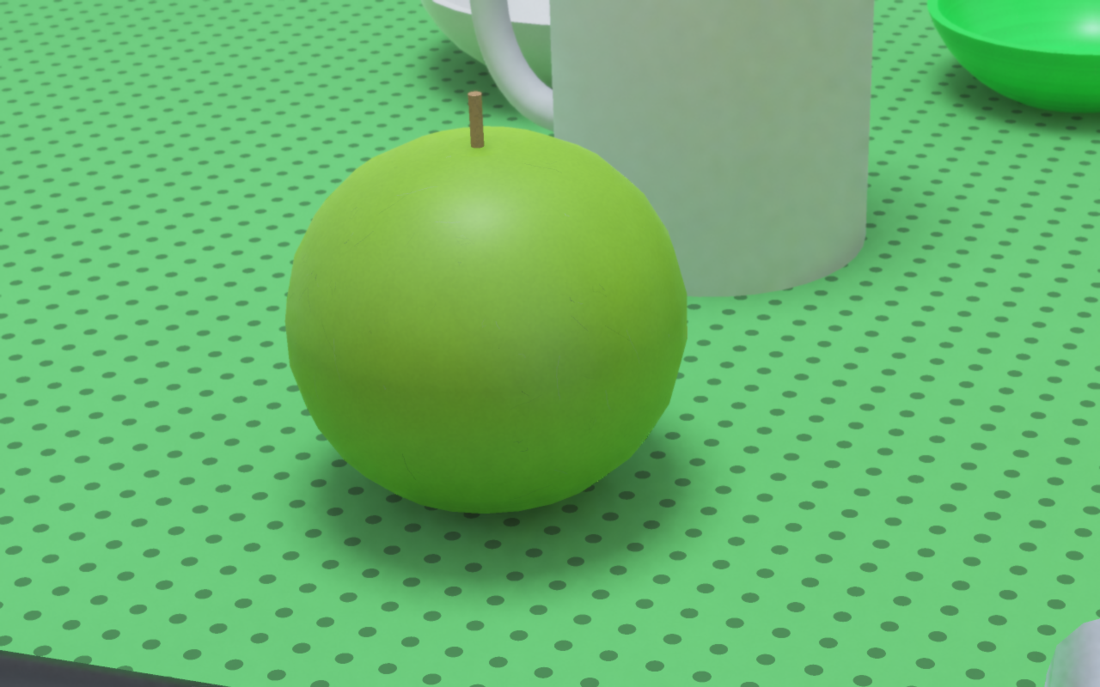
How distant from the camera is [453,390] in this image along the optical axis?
0.355 meters

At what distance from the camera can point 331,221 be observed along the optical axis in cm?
37.2

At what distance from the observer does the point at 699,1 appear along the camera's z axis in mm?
448

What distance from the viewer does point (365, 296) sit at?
1.177 ft

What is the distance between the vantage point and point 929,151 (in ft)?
1.835

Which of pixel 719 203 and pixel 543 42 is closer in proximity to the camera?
pixel 719 203

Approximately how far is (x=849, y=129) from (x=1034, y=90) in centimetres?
11.4

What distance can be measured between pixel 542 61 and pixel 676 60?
0.435 feet

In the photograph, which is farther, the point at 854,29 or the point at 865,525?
the point at 854,29

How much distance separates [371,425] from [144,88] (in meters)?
0.299

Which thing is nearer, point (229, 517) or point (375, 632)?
point (375, 632)

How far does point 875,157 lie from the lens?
1.826ft

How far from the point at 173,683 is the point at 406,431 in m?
0.073

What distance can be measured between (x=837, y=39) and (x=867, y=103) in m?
0.028

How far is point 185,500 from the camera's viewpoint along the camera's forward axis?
40.3 centimetres

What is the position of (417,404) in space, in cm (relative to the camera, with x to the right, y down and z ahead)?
(-2.3, 1.1, 35.7)

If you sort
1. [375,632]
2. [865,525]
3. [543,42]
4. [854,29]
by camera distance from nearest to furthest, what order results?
[375,632] < [865,525] < [854,29] < [543,42]

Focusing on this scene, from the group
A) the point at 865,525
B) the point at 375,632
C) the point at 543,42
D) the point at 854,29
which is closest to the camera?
the point at 375,632

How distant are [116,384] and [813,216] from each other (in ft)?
0.545

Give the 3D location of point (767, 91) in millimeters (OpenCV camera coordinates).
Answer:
(49, -57, 458)

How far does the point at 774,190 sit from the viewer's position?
1.541 ft

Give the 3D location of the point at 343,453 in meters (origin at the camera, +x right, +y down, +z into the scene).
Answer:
(-0.039, 0.021, 0.382)

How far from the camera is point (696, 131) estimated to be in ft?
1.514
